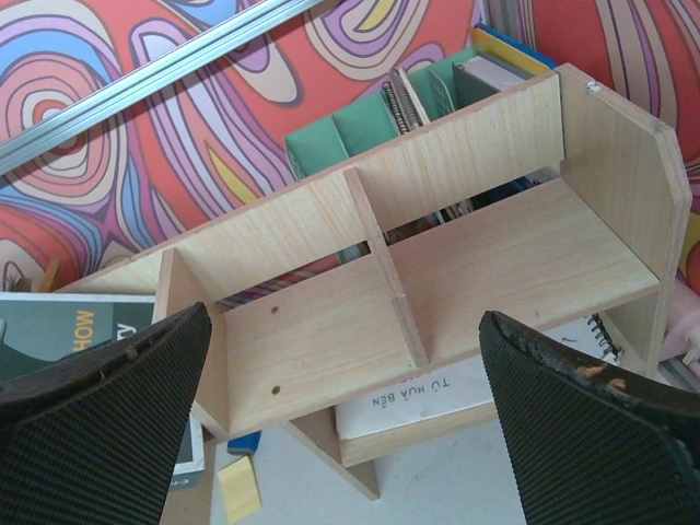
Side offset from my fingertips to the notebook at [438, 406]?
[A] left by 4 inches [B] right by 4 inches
[B] right by 4 inches
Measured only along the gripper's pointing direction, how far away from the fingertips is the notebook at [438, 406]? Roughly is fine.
4 inches.
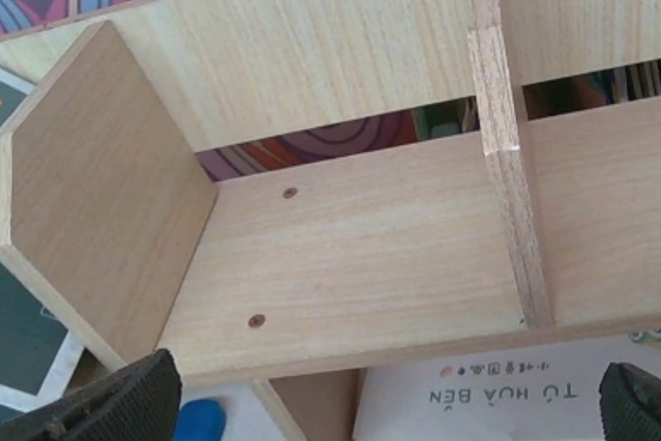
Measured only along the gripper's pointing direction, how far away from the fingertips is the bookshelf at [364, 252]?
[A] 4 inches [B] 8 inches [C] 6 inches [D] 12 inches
[C] 6 inches
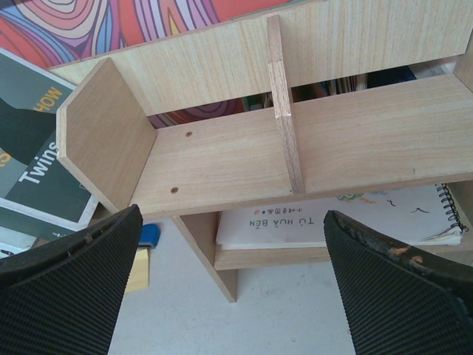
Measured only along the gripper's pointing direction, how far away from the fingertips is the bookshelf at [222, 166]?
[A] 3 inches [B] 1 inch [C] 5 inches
[C] 5 inches
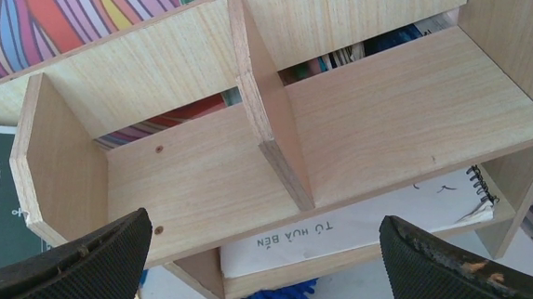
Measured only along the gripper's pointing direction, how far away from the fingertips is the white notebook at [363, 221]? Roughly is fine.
5 inches.
